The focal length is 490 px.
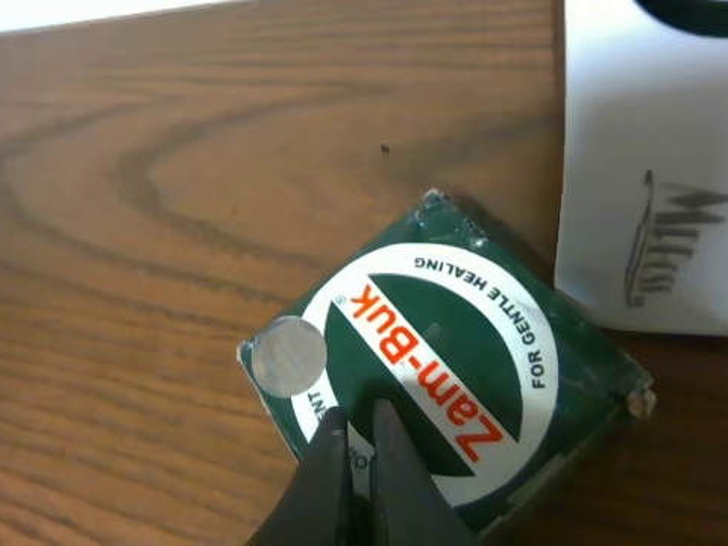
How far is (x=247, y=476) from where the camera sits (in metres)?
0.122

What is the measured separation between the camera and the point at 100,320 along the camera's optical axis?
0.515 feet

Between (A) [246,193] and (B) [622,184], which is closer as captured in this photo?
(B) [622,184]

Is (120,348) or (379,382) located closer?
(379,382)

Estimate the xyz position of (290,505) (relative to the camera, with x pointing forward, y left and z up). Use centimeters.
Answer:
(6.0, 0.9, -2.9)

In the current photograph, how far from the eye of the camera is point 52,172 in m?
0.200

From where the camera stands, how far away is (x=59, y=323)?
16.1 centimetres

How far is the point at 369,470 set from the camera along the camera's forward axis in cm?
7.7

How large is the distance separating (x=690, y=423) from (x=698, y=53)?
74mm

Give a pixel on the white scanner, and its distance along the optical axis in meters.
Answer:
[692, 167], 0.078 meters

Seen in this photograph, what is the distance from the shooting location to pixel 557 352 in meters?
0.089

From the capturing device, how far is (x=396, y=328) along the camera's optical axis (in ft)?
0.328

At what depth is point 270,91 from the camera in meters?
0.188

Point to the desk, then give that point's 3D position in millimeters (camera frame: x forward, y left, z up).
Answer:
[99,228], at (177, 97, 16)

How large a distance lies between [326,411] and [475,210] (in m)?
0.077

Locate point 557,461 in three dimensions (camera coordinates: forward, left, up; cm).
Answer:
(8.4, -3.3, -3.2)

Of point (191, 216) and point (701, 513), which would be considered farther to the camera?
point (191, 216)

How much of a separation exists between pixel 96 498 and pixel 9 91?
21.4 cm

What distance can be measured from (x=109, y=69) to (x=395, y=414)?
0.724 feet
